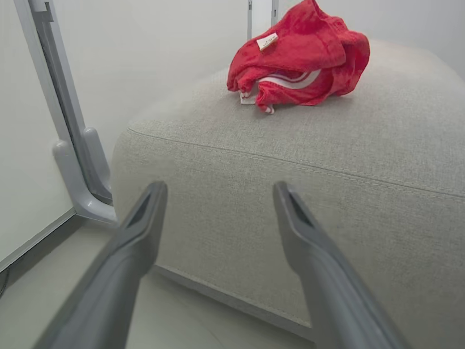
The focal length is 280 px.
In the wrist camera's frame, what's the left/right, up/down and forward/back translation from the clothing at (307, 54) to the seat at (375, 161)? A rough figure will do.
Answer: 5 cm to the right, 13 cm down, 5 cm back
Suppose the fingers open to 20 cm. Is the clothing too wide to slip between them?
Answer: no
